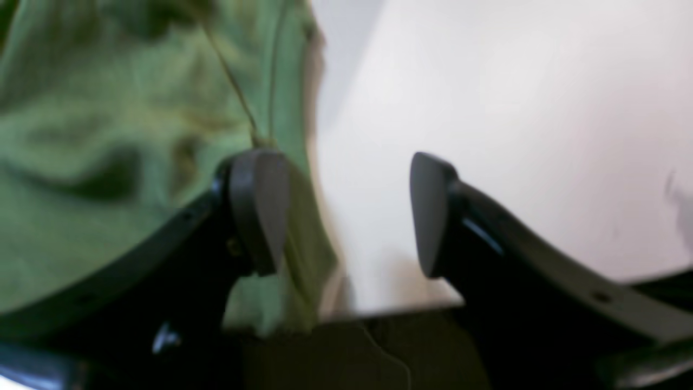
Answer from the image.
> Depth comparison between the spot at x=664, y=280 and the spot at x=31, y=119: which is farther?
The spot at x=664, y=280.
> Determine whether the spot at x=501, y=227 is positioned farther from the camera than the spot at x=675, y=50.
No.
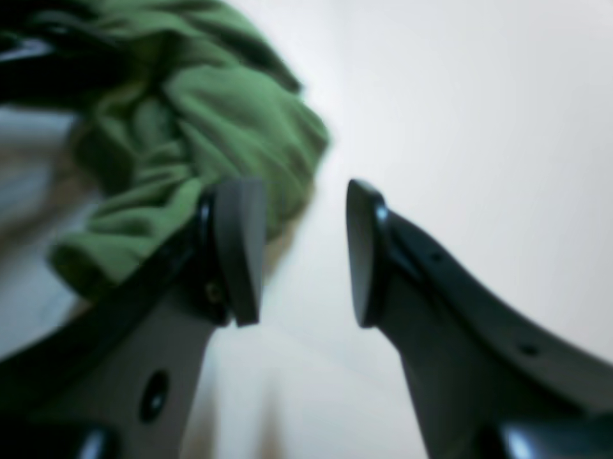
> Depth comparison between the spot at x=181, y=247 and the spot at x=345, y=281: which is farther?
The spot at x=345, y=281.
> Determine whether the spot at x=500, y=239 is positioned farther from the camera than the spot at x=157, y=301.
Yes.
